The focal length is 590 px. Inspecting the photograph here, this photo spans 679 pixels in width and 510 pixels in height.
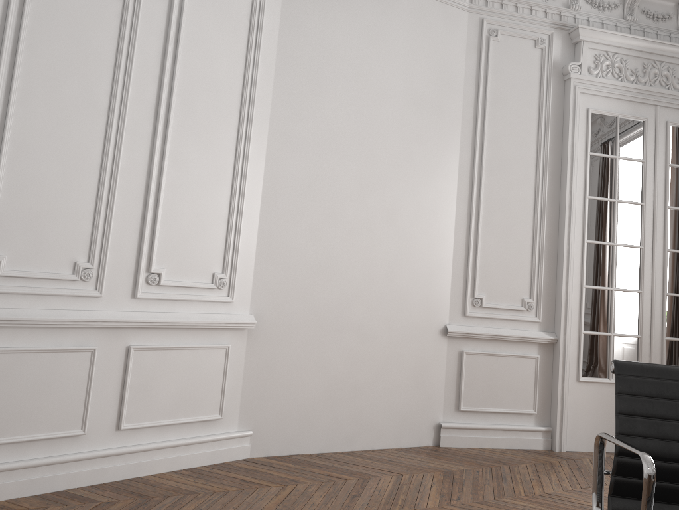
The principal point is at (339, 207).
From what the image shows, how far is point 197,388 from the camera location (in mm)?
3199

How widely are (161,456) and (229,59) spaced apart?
2201 mm

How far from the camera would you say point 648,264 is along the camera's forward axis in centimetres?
445

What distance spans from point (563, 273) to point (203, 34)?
2963 mm

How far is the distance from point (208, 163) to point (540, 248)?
251 centimetres

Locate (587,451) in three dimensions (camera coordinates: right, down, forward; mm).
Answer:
(1772, 1743, 4194)

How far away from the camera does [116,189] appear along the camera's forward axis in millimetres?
2917

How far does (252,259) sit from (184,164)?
2.29ft

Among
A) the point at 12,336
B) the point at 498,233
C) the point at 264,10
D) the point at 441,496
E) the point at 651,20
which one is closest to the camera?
the point at 12,336

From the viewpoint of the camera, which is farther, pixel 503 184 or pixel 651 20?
pixel 651 20

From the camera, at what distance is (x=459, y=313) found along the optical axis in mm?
4150

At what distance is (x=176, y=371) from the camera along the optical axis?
312cm

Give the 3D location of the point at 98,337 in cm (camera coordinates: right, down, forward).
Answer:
(-117, 63, 285)

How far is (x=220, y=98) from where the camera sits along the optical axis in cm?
336

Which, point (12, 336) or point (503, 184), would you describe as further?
point (503, 184)

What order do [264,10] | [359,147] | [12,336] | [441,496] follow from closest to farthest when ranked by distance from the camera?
[12,336]
[441,496]
[264,10]
[359,147]

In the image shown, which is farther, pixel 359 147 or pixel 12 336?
pixel 359 147

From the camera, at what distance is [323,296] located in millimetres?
3688

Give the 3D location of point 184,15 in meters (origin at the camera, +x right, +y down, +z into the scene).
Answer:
(-0.85, -1.05, 3.20)

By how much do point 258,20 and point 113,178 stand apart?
1.34 meters

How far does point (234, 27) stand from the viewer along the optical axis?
135 inches

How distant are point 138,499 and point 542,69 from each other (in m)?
3.87

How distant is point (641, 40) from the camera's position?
4558 millimetres
